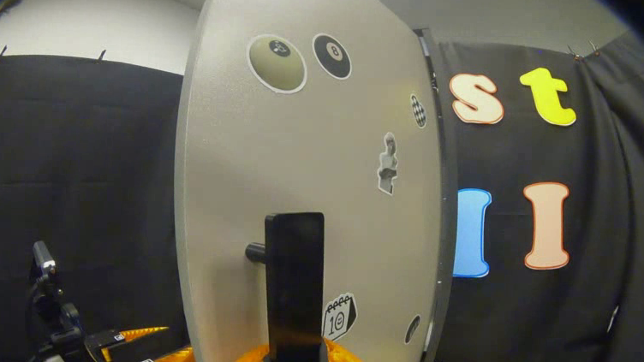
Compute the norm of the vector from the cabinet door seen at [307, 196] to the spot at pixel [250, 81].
83 millimeters
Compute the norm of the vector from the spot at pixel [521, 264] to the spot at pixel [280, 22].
750 millimeters
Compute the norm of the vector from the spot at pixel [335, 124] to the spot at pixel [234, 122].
76 millimeters
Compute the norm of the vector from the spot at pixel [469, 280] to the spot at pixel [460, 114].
517 millimeters
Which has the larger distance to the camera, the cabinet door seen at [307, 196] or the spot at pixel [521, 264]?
The spot at pixel [521, 264]
